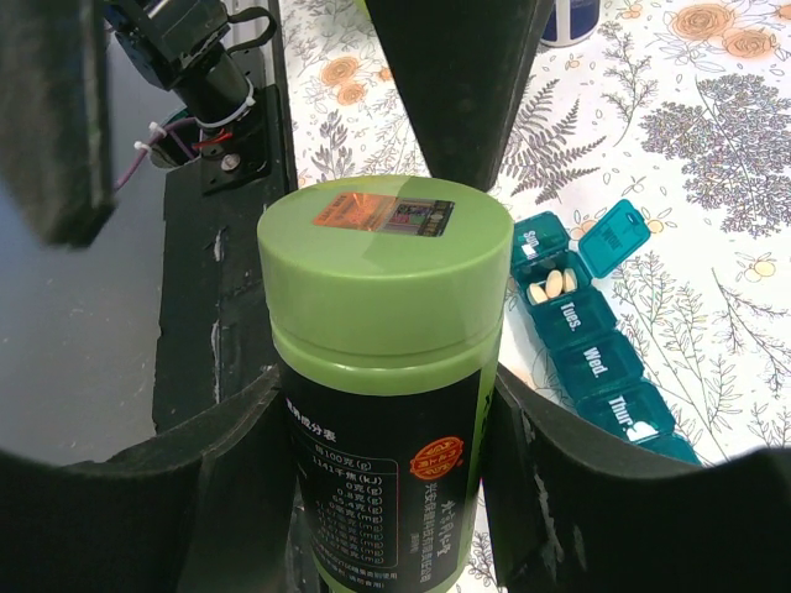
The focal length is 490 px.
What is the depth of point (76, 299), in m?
0.436
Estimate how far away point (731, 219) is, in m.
0.283
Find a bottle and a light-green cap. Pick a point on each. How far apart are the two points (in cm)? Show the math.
Bottle: pixel (386, 268), depth ≈ 7.7 cm
Light-green cap: pixel (350, 290), depth ≈ 7.7 cm
Offset across the image ≈ 0.7 cm
Depth offset = 7.7 - 7.7 = 0.0 cm
Distance = √(offset across the image² + depth offset²) = √(0.7² + 0.0²) = 0.7 cm
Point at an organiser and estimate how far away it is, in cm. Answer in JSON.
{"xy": [600, 370], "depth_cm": 24.5}
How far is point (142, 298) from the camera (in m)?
0.408
